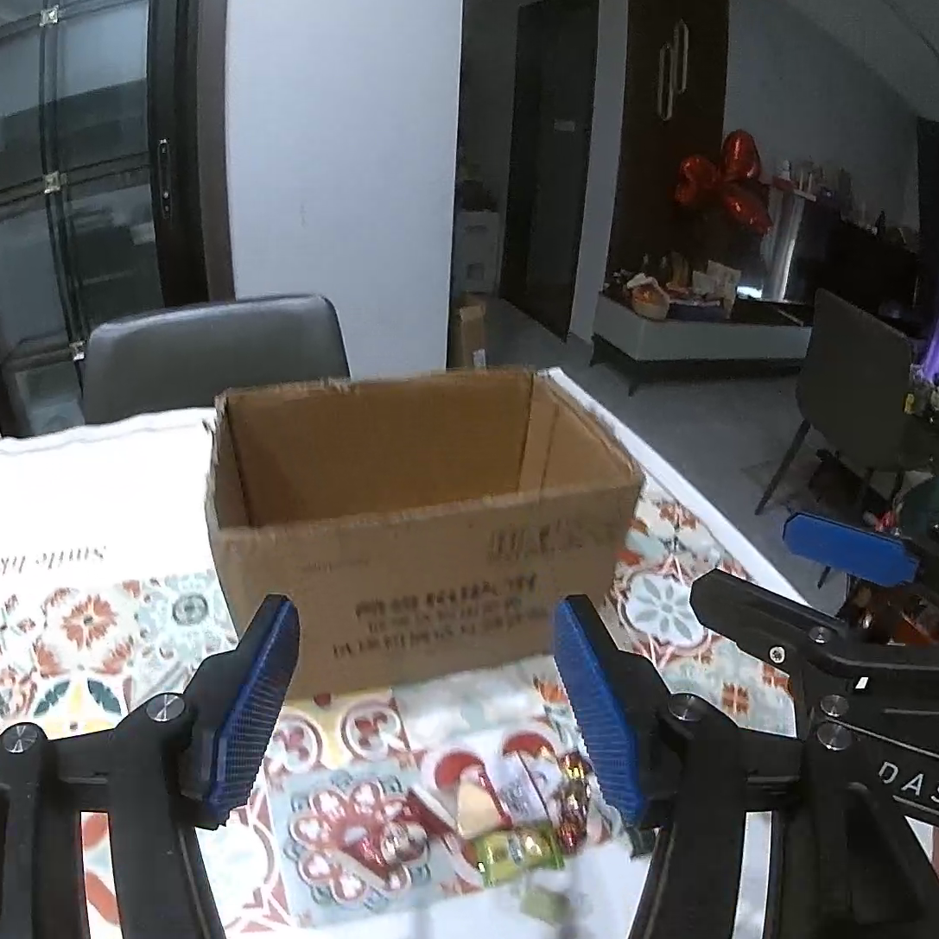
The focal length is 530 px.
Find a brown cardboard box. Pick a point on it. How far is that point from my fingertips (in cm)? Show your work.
Where the fingertips would meet: at (424, 608), depth ≈ 13.1 cm
Brown cardboard box: at (424, 520), depth ≈ 24.5 cm
Ahead = object depth - fingertip depth = 24.5 - 13.1 = 11.4 cm
Right of the fingertips ≈ 0.0 cm
Down from the fingertips ≈ -1.1 cm
Total distance = √(ahead² + right² + down²) = √(11.4² + 0.0² + (-1.1)²) = 11.5 cm
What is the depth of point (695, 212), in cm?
225.6
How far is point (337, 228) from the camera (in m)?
1.26
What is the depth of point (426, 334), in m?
1.51
